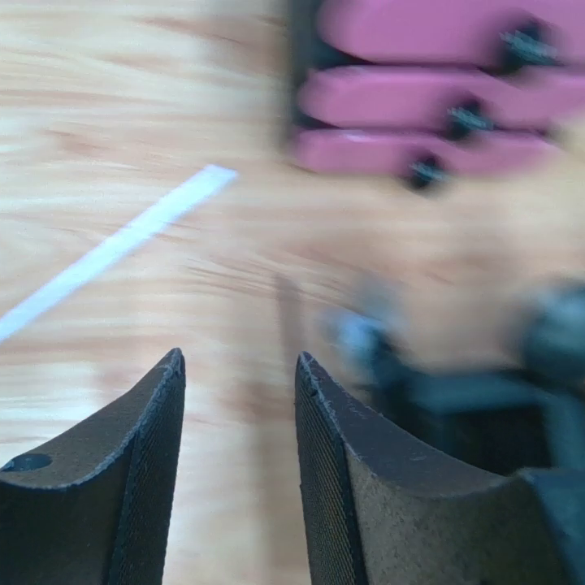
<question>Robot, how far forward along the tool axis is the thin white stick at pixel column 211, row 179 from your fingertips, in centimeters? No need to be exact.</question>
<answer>Something like 24cm.</answer>
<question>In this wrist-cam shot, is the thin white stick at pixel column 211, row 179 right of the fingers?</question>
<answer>No</answer>
